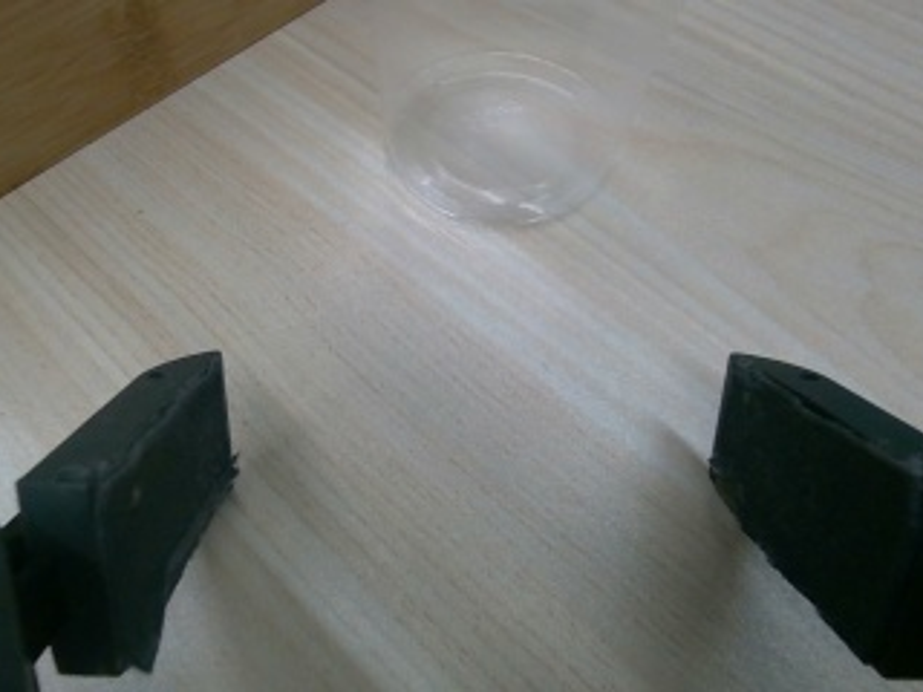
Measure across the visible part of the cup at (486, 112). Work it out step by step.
Real size ~ 5.8 cm
Endpoints: (385, 112), (636, 112)
Size in the image = 636 - 385 = 251 px
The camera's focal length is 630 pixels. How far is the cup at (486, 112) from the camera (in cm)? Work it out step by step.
Depth = focal length * real size / size in the image = 630 * 5.8 / 251 = 14.6 cm
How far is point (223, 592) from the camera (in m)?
0.094
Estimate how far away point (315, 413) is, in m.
0.108
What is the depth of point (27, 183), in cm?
13.3
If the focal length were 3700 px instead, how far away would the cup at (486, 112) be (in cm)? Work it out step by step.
Depth = focal length * real size / size in the image = 3700 * 5.8 / 251 = 85.5 cm
